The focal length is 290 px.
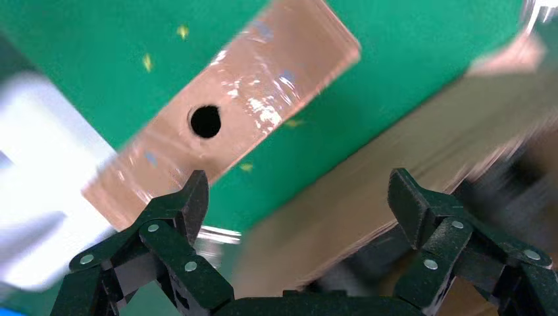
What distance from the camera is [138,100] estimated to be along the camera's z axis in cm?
37.6

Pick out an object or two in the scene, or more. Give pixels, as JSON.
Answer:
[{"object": "carton wall", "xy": [369, 204]}, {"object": "box", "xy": [224, 131]}]

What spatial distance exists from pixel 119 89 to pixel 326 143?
28.4 cm

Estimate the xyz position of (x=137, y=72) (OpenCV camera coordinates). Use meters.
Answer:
(-0.183, -0.113, 0.365)

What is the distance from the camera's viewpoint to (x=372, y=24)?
0.346 metres

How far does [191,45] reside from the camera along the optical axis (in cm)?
35.2

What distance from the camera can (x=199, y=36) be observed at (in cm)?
34.9

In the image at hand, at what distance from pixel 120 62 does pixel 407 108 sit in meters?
0.375

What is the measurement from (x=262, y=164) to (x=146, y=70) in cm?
19.3

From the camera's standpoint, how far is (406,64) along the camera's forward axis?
14.10 inches

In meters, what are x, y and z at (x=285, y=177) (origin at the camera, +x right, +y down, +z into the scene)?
(0.007, 0.023, 0.413)

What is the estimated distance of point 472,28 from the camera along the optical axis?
341 millimetres

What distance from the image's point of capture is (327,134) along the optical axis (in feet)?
1.281

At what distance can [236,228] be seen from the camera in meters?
0.442

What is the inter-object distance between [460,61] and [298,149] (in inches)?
9.10
